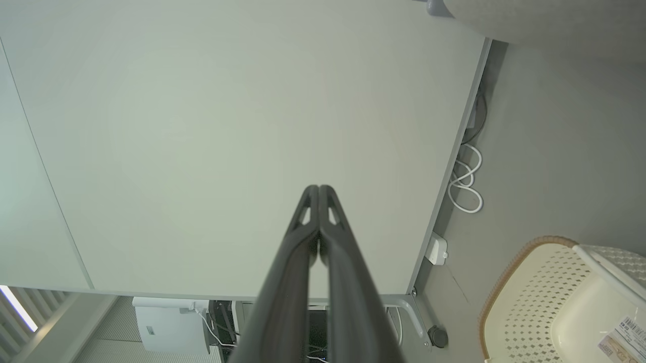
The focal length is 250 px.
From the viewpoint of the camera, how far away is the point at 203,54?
552 mm

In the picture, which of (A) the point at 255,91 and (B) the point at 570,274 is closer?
(B) the point at 570,274

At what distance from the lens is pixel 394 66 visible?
583 millimetres

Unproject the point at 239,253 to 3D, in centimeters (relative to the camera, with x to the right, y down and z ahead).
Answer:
(-26.8, 24.4, 80.9)

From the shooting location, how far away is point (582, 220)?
41.5cm

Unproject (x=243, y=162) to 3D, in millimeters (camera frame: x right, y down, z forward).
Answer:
(-210, -46, 671)

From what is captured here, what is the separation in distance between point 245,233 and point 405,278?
596 mm

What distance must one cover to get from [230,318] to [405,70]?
1.045 meters

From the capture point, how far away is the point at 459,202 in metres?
0.769

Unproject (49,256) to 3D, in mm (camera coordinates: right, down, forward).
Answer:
(-916, 261, 782)

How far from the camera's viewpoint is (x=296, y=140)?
0.652 metres

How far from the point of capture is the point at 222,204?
28.60 inches

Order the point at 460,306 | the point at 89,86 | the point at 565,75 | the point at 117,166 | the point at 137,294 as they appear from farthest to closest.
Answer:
the point at 137,294
the point at 460,306
the point at 117,166
the point at 89,86
the point at 565,75

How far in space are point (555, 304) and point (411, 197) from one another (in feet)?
1.311

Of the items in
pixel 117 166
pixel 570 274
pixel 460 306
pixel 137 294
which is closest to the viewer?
pixel 570 274

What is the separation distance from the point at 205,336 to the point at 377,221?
2.750 ft

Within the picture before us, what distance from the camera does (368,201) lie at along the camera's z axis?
74.5 centimetres

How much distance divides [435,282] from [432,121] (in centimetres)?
58.9

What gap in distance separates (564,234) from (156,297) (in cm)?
120.3

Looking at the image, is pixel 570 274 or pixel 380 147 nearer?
pixel 570 274

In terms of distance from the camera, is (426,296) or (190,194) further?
(426,296)

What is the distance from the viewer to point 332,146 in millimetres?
663

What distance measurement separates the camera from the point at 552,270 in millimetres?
381
